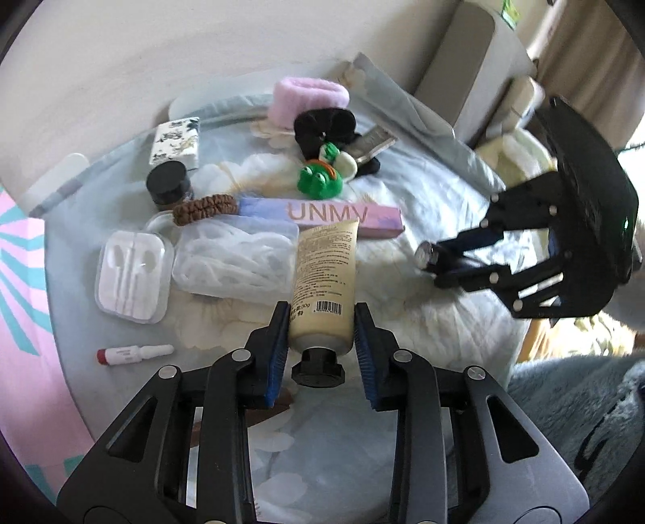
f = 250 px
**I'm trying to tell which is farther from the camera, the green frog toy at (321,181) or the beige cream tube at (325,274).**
the green frog toy

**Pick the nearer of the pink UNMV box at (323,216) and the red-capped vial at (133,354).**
the red-capped vial

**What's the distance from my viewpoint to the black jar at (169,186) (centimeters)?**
approximately 15 cm

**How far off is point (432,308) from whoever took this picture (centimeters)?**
approximately 18 cm

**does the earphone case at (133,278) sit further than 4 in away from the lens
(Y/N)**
Y

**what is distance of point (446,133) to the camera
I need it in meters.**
approximately 0.26 m

